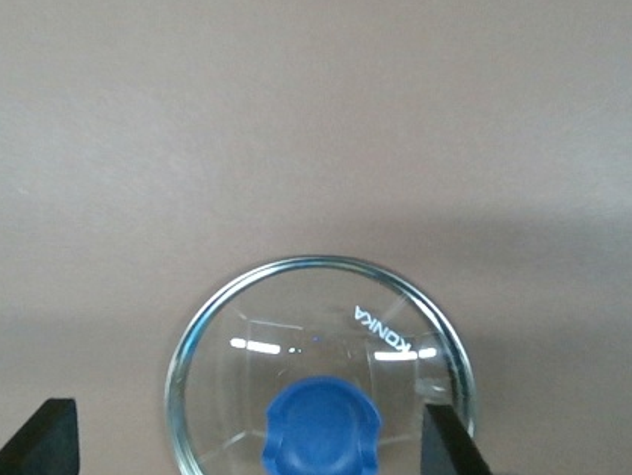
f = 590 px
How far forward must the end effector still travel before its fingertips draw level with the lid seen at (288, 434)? That'd be 0.113 m.
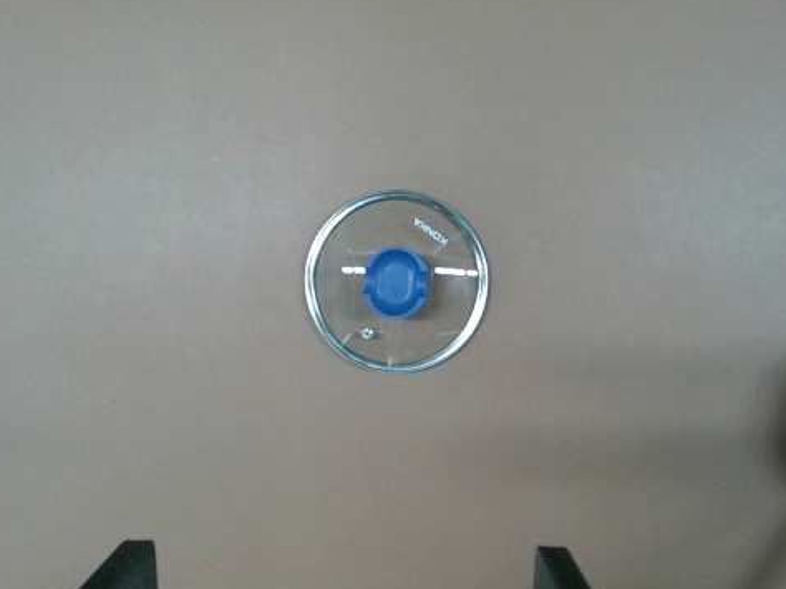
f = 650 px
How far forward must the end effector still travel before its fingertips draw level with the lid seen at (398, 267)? That'd be 0.402 m.
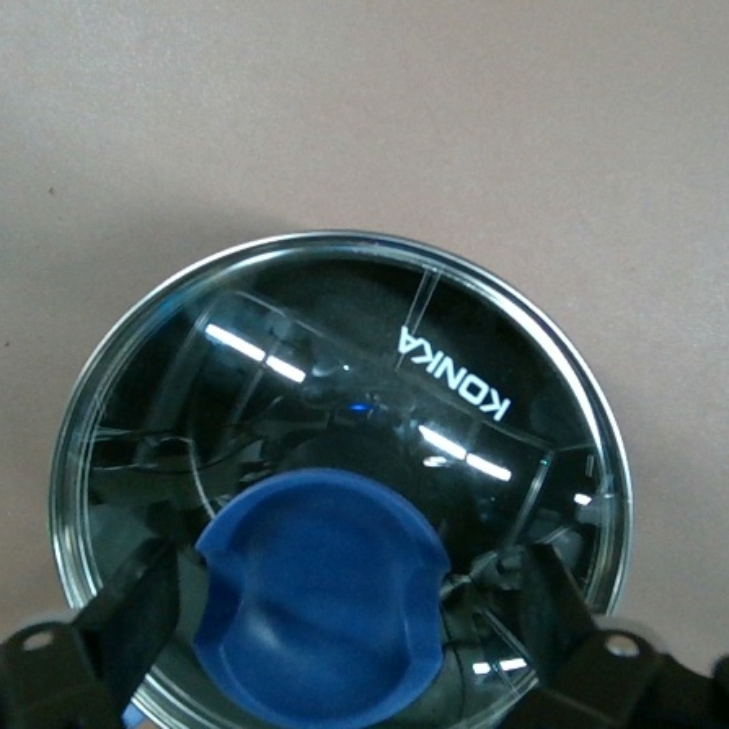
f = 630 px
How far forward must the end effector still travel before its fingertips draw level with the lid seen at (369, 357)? That'd be 0.028 m.
